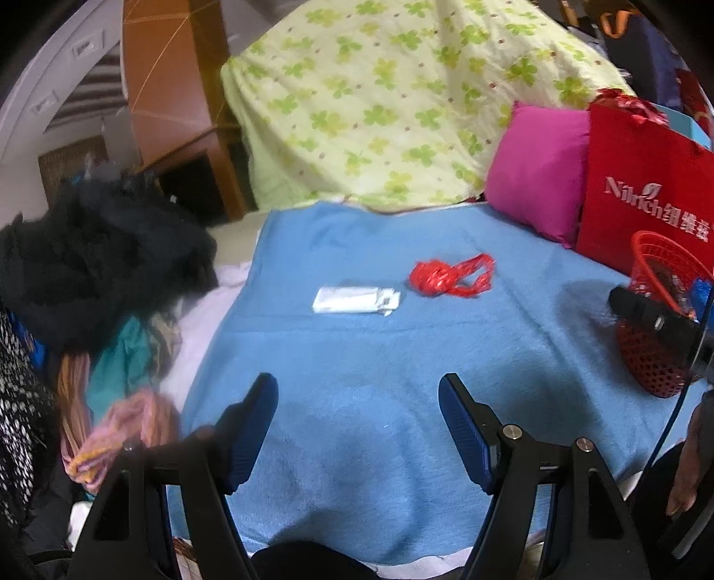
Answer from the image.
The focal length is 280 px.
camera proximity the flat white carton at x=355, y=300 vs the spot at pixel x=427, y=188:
The flat white carton at x=355, y=300
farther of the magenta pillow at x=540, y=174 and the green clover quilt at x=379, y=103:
The green clover quilt
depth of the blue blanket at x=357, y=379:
13.0 in
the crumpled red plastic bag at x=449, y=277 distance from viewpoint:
16.1 in
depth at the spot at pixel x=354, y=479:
9.3 in
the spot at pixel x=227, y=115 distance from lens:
32.0 in
